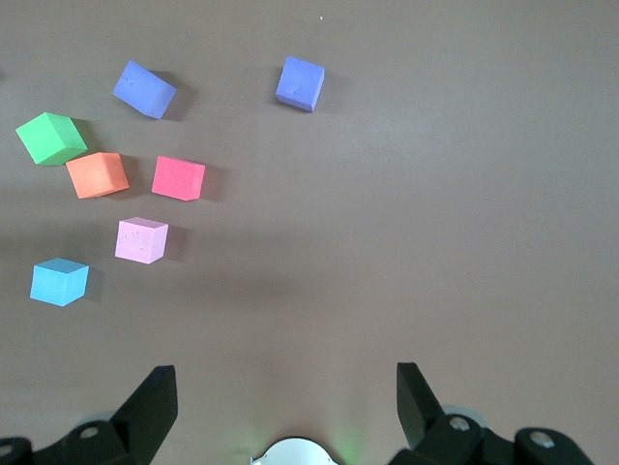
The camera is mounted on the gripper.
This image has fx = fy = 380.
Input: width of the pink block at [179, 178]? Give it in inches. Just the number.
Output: 2.9
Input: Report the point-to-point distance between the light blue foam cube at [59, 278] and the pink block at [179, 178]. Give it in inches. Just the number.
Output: 10.8
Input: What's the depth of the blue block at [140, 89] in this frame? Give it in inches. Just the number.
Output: 22.9
